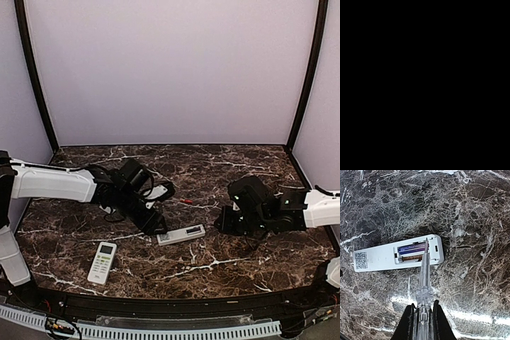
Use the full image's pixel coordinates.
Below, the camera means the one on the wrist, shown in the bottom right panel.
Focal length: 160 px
- estimated 3D distance, the remote @ (373, 258) to the purple battery @ (411, 248): 66 millimetres
- the remote @ (373, 258) grip opening: 35 millimetres
